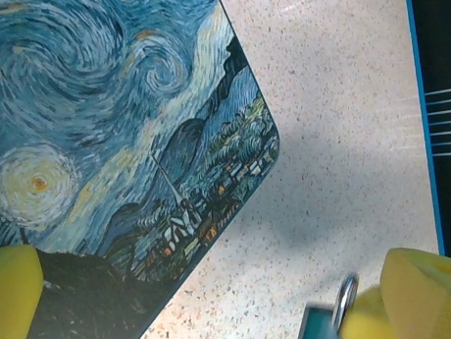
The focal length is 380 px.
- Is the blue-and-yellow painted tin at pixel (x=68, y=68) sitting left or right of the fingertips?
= left
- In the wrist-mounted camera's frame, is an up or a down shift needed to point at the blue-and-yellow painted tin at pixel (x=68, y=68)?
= up
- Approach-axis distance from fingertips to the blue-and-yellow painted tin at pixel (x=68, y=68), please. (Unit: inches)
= 1.7
